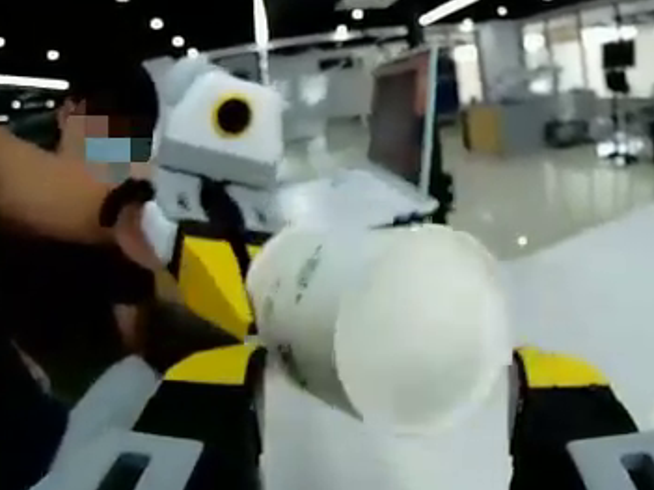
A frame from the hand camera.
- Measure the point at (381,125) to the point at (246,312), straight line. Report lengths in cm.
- roughly 68.6 cm
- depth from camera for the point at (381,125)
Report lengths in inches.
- That's 30.4 in.
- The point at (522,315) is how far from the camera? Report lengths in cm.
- Looks like 54.2 cm.
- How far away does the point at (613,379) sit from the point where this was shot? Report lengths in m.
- Looks like 0.362 m.
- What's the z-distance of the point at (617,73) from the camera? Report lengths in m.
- Somewhere near 3.632 m.
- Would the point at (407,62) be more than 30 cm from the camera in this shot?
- Yes
